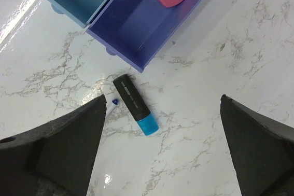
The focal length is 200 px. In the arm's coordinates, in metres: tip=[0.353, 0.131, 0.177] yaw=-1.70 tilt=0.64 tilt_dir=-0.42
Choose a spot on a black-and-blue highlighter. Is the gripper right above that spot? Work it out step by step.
Black-and-blue highlighter: at (136, 111)
Spot straight below the gripper: (146, 72)
Error right in the picture ≈ -0.010 m
Error up in the picture ≈ -0.077 m
Picture right, in the arm's axes = (cos(yaw), sin(yaw)) = (cos(-1.70), sin(-1.70)) = (-0.129, -0.992)
Picture up, in the arm's axes = (-sin(yaw), cos(yaw)) = (0.992, -0.129)
Move = error right * picture right + error up * picture up = -0.010 * (-0.129, -0.992) + (-0.077) * (0.992, -0.129) = (-0.075, 0.020) m
Goal = tip + move = (0.353, 0.131) + (-0.075, 0.020) = (0.278, 0.151) m
Length of the move = sqrt((-0.075)^2 + 0.020^2) = 0.078 m
Lined up (within 0.02 m)? 0.078 >= 0.02, so no
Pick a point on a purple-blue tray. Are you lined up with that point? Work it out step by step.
Purple-blue tray: at (136, 23)
Spot straight below the gripper: (146, 72)
Error right in the picture ≈ -0.005 m
Error up in the picture ≈ 0.053 m
Picture right, in the arm's axes = (cos(yaw), sin(yaw)) = (cos(-1.70), sin(-1.70)) = (-0.129, -0.992)
Picture up, in the arm's axes = (-sin(yaw), cos(yaw)) = (0.992, -0.129)
Move = error right * picture right + error up * picture up = -0.005 * (-0.129, -0.992) + 0.053 * (0.992, -0.129) = (0.053, -0.002) m
Goal = tip + move = (0.353, 0.131) + (0.053, -0.002) = (0.406, 0.129) m
Length of the move = sqrt(0.053^2 + (-0.002)^2) = 0.053 m
Lined up (within 0.02 m)? 0.053 >= 0.02, so no
